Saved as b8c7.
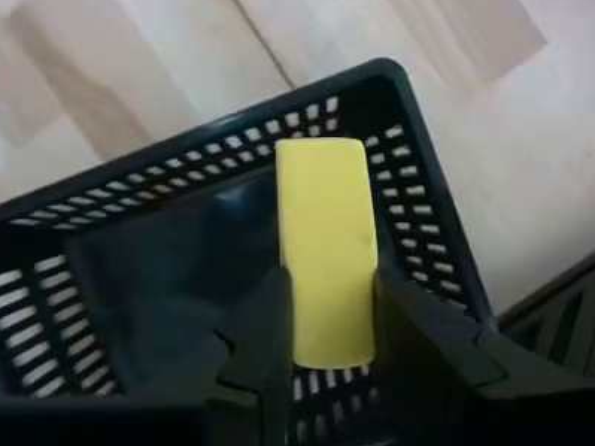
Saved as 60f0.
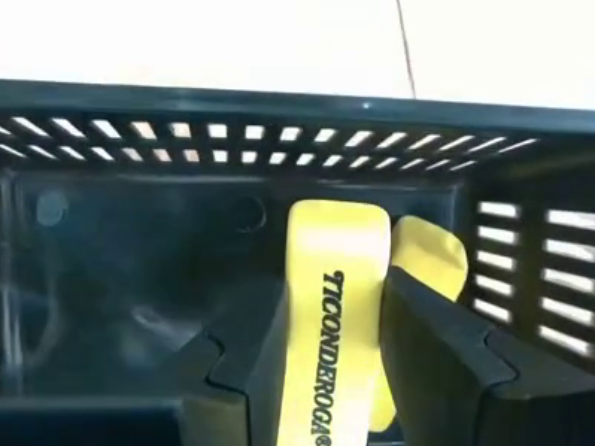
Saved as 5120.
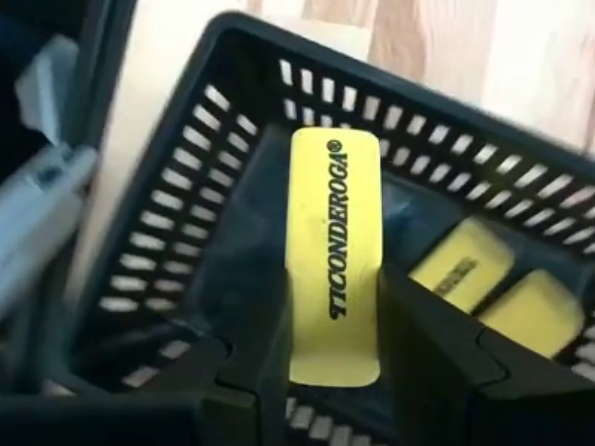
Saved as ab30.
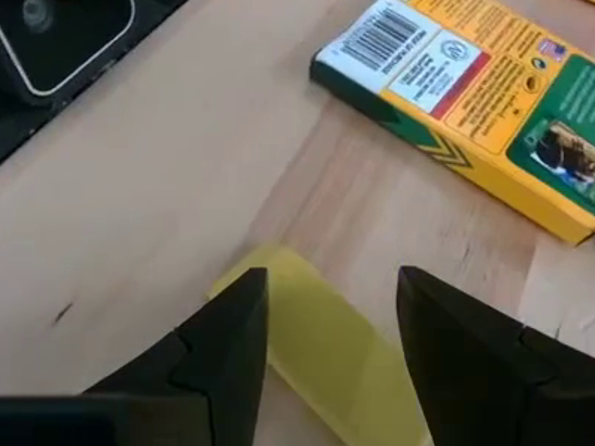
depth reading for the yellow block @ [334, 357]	4 inches.
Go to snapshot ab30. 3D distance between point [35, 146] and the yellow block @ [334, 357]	4 inches.
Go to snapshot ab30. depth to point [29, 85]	5 inches.
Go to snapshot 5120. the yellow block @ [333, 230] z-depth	4 inches.
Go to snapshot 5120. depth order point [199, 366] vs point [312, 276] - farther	Point [312, 276].
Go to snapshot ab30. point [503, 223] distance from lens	6 inches.
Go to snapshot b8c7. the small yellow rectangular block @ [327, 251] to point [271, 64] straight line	4 inches.
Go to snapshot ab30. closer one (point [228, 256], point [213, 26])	Point [228, 256].
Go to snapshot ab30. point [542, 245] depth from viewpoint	6 inches.
